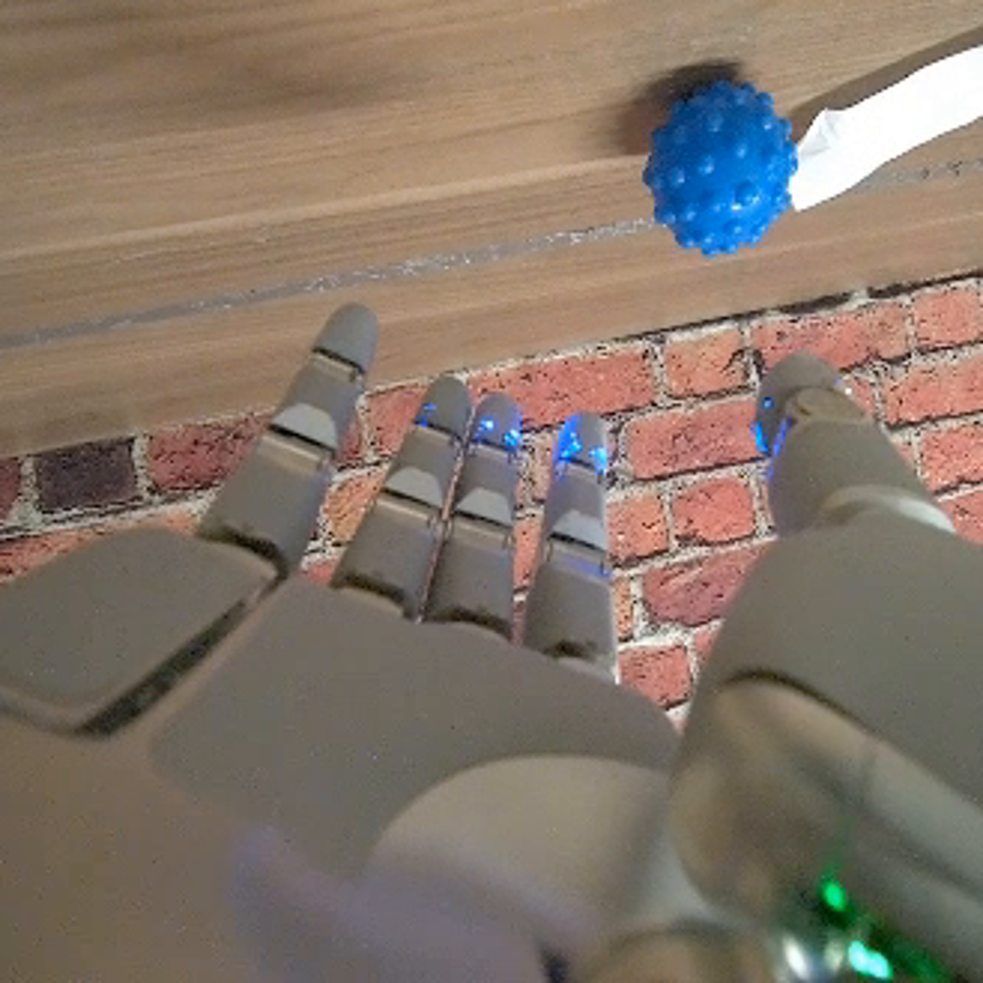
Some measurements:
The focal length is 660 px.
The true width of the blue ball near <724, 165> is six centimetres.
